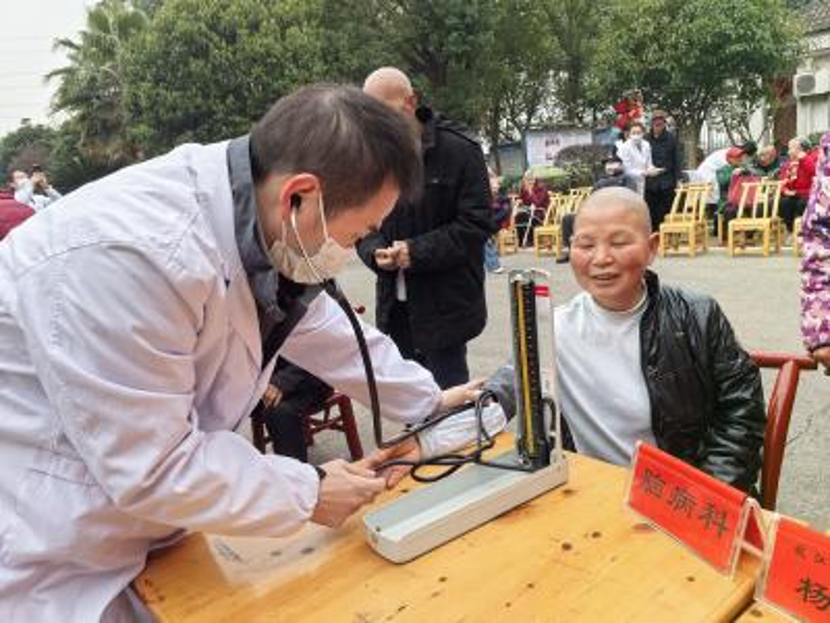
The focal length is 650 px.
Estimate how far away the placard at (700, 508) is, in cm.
90.5
